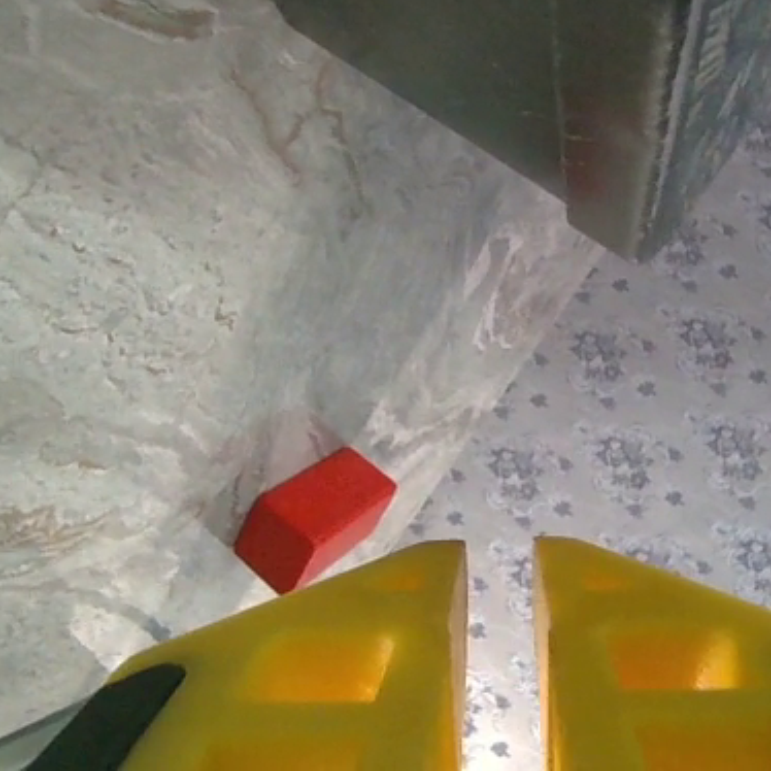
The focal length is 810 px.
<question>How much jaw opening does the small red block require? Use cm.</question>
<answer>3.9cm</answer>
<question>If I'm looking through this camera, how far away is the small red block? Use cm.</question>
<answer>30.4cm</answer>
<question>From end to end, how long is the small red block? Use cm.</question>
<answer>6.5cm</answer>
